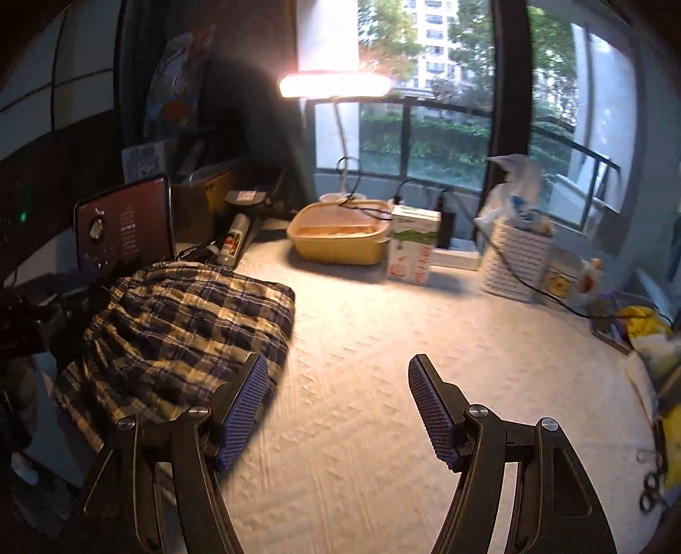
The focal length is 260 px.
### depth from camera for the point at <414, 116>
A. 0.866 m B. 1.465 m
B

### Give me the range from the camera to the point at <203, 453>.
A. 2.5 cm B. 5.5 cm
B

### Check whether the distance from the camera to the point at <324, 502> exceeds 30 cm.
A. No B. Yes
A

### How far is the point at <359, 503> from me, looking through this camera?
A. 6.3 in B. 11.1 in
A

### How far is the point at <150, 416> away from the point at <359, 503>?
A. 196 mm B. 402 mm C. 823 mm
A

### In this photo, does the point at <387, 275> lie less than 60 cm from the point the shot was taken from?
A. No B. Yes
B

